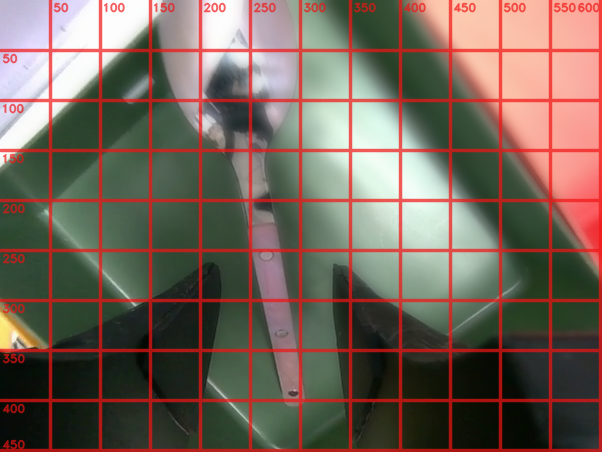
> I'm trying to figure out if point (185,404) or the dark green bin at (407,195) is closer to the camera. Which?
point (185,404)
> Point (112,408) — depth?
around 60 mm
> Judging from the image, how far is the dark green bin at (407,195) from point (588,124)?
around 93 mm
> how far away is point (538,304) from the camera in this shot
around 192 mm
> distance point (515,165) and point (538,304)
around 88 mm
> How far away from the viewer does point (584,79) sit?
around 189 mm
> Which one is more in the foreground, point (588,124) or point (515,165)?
point (515,165)
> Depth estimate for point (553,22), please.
around 184 mm
